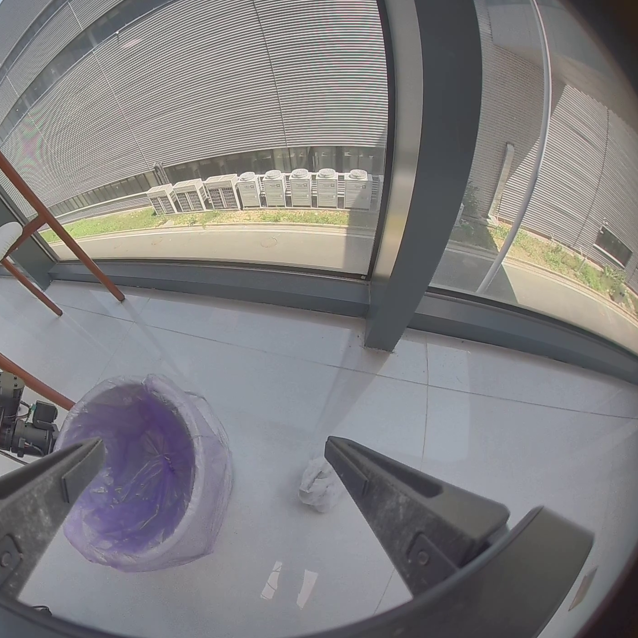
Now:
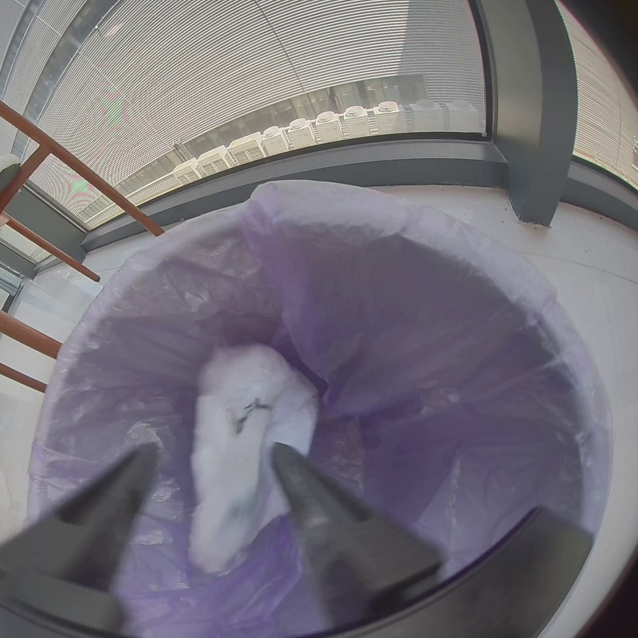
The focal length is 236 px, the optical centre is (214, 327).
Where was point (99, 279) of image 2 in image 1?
[62, 314]
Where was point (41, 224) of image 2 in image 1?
[18, 247]
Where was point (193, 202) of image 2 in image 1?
[149, 279]
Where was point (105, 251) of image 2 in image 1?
[69, 286]
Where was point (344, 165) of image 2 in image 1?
[252, 287]
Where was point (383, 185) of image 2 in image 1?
[277, 304]
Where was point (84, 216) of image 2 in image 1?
[57, 248]
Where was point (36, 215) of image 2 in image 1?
hidden
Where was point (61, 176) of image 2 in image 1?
hidden
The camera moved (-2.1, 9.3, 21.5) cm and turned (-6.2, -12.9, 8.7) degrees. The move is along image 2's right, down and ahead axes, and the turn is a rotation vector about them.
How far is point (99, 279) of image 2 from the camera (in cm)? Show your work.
In image 1: (62, 314)
Lens distortion: too large to triangulate
Depth by eye ≈ 79.2 cm
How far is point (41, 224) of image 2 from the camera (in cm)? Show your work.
In image 1: (18, 247)
Lens distortion: too large to triangulate
Depth by eye ≈ 85.6 cm
